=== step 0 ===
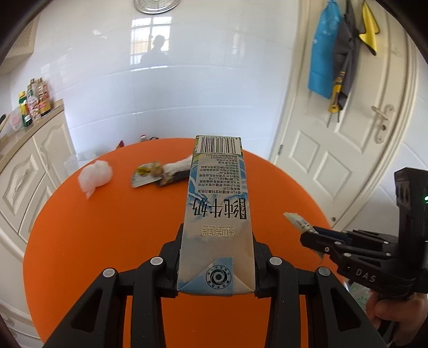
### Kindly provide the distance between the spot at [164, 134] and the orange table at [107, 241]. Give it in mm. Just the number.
1065

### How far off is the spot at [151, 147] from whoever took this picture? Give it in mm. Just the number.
415

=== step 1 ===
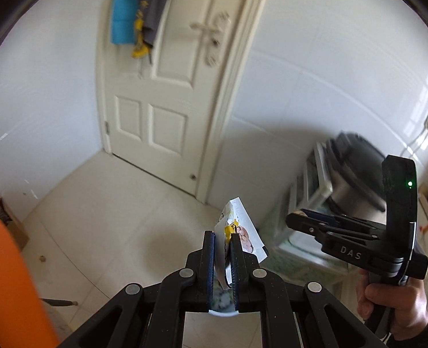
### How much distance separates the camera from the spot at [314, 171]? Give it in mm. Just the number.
671

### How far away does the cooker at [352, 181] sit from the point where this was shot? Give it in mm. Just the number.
411

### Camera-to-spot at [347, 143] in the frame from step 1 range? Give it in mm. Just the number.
481

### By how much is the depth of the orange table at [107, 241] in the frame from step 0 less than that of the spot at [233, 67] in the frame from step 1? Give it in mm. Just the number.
430

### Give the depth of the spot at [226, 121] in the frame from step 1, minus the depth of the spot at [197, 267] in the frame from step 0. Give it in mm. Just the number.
733

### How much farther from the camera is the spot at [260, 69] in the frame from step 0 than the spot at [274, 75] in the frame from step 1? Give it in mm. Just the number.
421

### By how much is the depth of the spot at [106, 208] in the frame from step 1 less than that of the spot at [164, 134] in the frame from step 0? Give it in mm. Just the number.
206

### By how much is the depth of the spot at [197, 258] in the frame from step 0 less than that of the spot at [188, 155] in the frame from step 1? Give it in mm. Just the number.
953

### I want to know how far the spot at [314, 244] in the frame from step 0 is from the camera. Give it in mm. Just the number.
148

